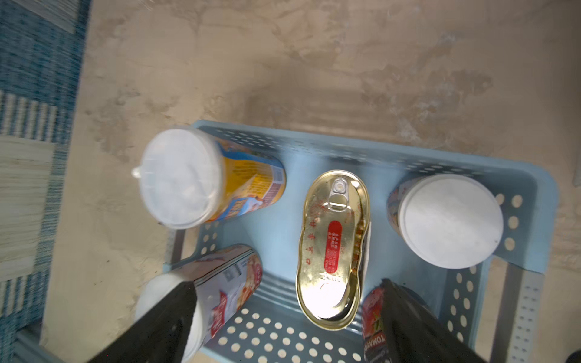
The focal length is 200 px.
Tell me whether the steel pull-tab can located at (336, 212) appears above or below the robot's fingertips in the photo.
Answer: above
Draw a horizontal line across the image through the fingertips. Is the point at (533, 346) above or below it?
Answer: below
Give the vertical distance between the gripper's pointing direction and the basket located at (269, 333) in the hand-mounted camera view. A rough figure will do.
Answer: 16 centimeters down
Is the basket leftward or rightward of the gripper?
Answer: left
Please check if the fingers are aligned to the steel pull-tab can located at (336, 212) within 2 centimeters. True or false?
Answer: false
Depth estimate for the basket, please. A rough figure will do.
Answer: roughly 23 centimeters
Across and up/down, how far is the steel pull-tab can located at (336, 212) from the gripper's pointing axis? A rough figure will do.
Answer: 5 centimeters right; 3 centimeters down
